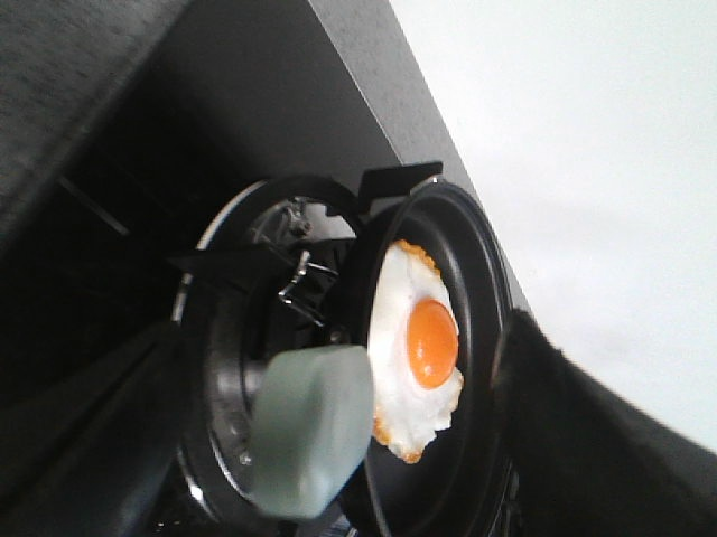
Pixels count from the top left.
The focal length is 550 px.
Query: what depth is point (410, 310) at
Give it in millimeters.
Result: roughly 239 millimeters
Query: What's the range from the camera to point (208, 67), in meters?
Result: roughly 0.247 meters
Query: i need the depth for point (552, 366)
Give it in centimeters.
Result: roughly 9.5 centimeters
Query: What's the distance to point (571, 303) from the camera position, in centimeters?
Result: roughly 69.0 centimeters
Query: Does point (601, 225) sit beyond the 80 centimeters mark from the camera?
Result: nope
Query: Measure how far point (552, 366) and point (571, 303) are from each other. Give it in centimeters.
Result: roughly 64.2 centimeters
